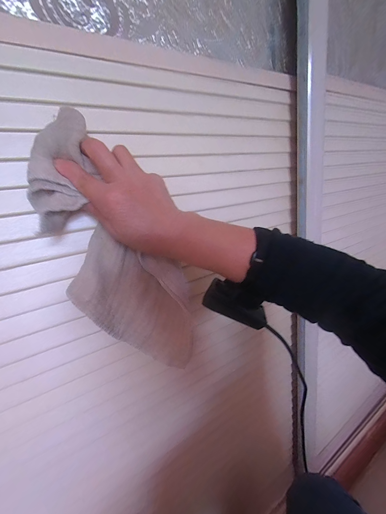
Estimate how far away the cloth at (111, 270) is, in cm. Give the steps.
Opposite edges: (36, 135), (183, 366)
True size: about 30.3 cm
Apparent size = sqrt((183 - 36)^2 + (366 - 135)^2) = 274 px
Focal length: about 220 px
Depth = focal length * true size / apparent size = 220 * 30.3 / 274 = 24.3 cm
